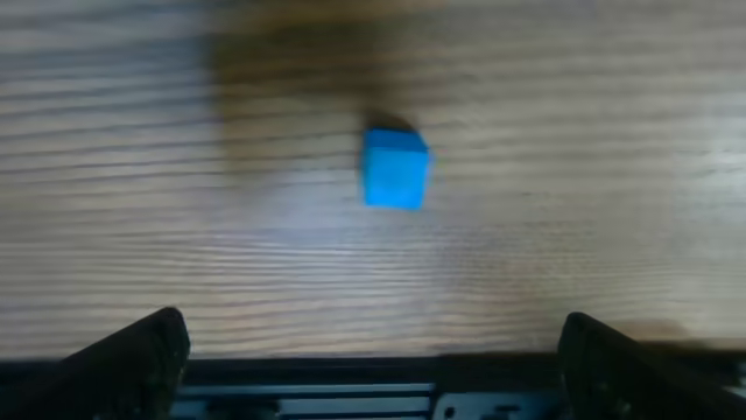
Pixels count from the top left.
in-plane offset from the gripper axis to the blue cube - right: 0.7 centimetres and up: 2.5 centimetres
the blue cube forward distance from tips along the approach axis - 7.0 centimetres
